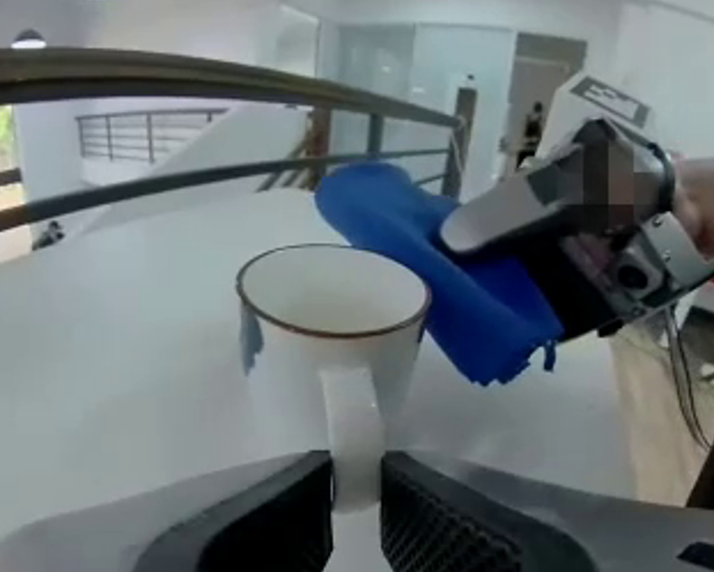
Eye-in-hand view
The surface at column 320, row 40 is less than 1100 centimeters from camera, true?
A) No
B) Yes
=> B)
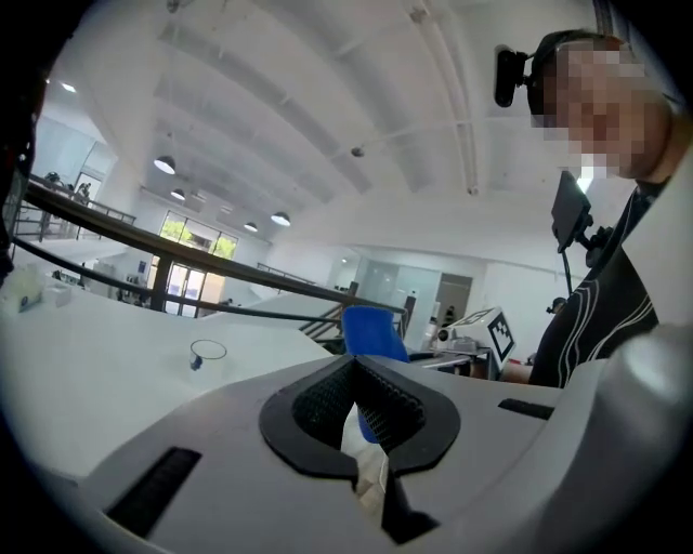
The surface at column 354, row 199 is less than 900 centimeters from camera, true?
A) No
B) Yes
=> B)
